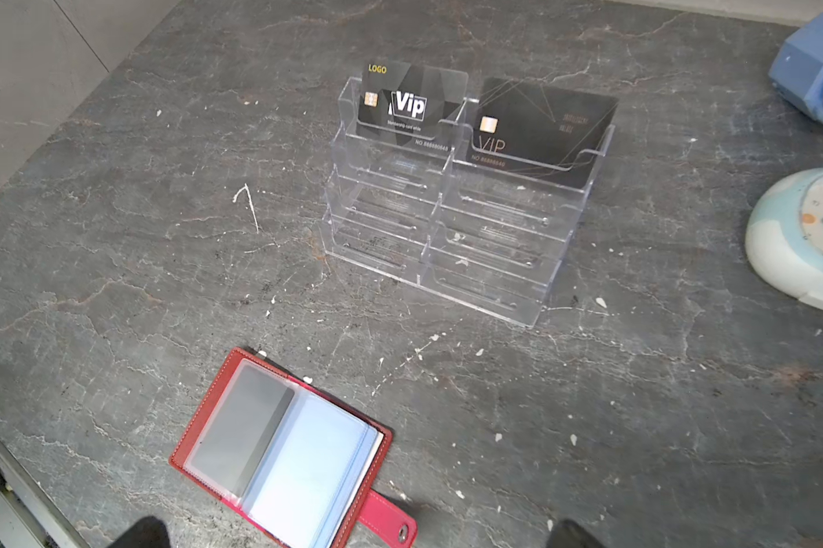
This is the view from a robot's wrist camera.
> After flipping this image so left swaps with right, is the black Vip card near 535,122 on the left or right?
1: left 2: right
1
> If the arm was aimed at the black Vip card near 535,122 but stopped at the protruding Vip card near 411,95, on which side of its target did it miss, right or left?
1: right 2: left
2
